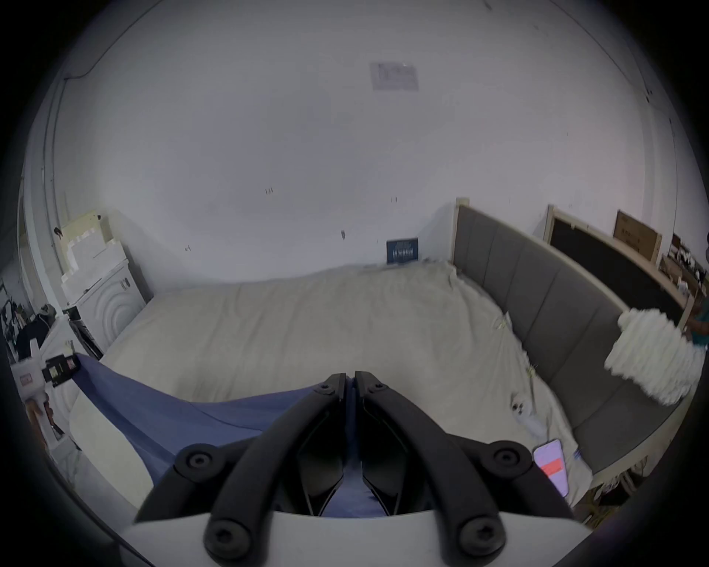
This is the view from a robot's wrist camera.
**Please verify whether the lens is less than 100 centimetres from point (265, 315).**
Yes.

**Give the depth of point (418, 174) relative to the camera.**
Roughly 91.9 centimetres.

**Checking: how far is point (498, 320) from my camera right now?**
Roughly 59.4 centimetres.

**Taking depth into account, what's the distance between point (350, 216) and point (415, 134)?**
Roughly 52.8 centimetres.

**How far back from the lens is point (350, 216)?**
Roughly 101.8 centimetres.

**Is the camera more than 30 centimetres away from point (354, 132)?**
Yes.

